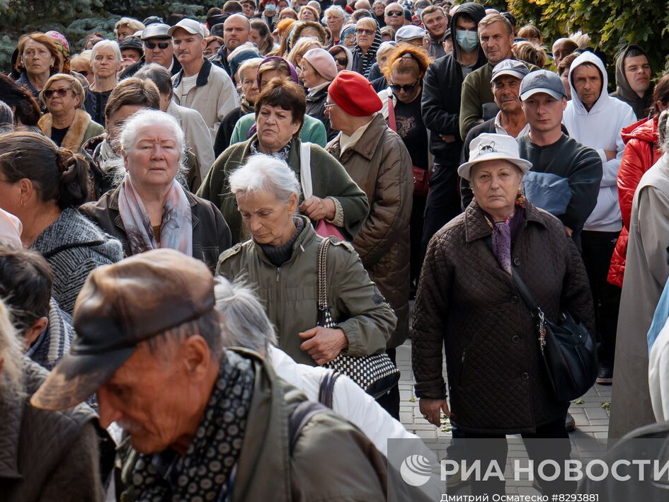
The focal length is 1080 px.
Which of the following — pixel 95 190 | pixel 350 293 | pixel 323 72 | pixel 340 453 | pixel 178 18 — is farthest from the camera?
pixel 178 18

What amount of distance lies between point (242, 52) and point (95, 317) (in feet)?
30.1

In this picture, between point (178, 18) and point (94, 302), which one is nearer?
point (94, 302)

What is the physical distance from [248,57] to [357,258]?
664 cm

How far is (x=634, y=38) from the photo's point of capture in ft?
32.1

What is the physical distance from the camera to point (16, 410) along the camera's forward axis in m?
2.63

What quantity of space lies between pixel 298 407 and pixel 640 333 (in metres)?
3.12

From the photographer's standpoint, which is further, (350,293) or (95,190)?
(95,190)

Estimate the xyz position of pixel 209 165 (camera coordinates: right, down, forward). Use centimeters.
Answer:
(-88, -60, 770)

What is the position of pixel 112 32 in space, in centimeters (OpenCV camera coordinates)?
(-310, -306, 1533)

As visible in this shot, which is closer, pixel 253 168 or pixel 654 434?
pixel 654 434

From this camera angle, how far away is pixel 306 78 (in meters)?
8.64

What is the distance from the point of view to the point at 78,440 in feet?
8.61

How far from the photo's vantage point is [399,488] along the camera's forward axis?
2499 millimetres

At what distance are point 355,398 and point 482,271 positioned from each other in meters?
1.92

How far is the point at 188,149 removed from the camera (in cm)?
706

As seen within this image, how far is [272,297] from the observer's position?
4.72 meters

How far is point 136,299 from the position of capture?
2227mm

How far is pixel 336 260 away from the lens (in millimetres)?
4759

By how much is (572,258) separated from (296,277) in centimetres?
132

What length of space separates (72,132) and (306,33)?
4.63 meters

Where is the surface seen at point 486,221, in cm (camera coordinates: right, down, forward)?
(70, -14, 499)

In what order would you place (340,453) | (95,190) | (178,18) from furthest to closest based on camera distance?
(178,18) > (95,190) > (340,453)
